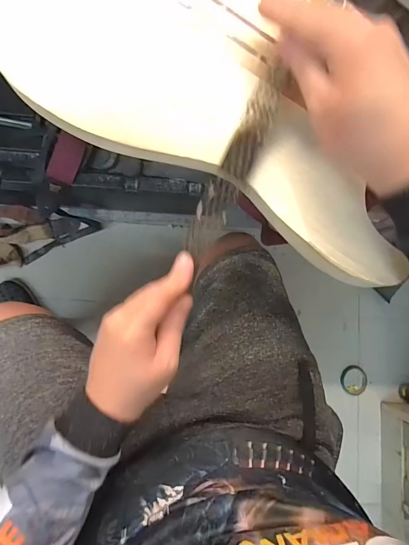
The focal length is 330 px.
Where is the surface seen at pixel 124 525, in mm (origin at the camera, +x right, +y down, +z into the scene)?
(-78, 248, 324)

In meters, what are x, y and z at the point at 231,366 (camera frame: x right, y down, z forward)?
(0.040, 0.138, 0.486)

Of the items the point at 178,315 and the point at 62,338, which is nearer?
the point at 178,315

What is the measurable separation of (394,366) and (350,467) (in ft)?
1.197

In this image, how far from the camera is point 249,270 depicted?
539mm

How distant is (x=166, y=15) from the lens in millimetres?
307

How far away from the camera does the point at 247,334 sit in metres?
0.498

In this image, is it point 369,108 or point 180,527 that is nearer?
point 369,108

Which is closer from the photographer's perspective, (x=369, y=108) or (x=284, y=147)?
(x=369, y=108)

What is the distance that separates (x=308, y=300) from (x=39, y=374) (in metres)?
0.987

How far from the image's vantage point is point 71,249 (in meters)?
1.048

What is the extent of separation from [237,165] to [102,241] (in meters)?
0.824

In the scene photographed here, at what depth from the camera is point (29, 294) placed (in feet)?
3.280

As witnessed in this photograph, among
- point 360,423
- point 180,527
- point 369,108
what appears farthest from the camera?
point 360,423

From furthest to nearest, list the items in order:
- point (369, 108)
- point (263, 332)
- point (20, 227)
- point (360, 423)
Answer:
1. point (360, 423)
2. point (20, 227)
3. point (263, 332)
4. point (369, 108)

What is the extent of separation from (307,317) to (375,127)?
108.4 cm

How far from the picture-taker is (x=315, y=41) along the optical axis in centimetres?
23.5

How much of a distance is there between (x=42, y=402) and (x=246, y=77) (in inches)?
18.18

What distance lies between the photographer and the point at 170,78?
12.56 inches

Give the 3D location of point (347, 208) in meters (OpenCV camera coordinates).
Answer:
(0.133, -0.060, 0.308)

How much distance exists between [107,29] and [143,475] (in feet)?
1.484

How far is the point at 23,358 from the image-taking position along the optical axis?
471 millimetres

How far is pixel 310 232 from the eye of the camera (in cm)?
30.4
